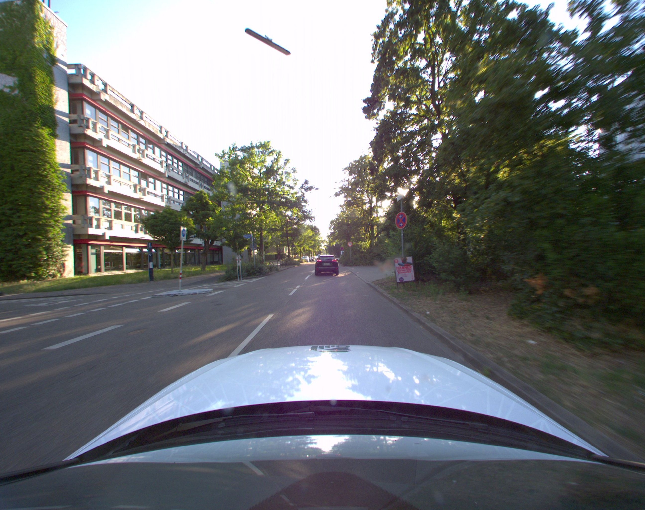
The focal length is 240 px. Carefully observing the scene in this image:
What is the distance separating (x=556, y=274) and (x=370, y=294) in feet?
19.8

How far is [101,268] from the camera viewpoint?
22520mm

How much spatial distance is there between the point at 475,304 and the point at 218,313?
685 cm

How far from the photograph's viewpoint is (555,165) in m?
3.86

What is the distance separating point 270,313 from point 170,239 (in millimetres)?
16651

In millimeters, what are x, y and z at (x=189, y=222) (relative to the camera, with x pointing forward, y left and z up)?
(19892, 11324, 2525)

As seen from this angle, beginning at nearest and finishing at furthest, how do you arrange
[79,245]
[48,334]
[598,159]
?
1. [598,159]
2. [48,334]
3. [79,245]

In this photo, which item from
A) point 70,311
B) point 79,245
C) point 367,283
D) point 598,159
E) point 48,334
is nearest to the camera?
point 598,159

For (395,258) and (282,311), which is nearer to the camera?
(282,311)

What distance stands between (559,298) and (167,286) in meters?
18.1

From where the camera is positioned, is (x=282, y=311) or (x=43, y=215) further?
(x=43, y=215)

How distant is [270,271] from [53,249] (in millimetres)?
15837

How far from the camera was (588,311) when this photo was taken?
3.49 metres

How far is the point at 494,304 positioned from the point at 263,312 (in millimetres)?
5964

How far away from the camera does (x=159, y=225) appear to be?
18.4m

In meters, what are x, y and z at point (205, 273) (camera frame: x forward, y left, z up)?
(22.68, 11.43, -1.88)

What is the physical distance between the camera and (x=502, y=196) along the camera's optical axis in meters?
3.86

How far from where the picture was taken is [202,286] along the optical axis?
49.3 feet

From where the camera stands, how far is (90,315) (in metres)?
7.48

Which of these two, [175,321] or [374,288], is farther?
[374,288]

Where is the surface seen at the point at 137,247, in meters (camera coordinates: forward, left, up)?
(27.24, 21.41, 0.63)

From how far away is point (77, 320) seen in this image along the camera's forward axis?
6.97 m

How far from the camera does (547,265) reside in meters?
3.88
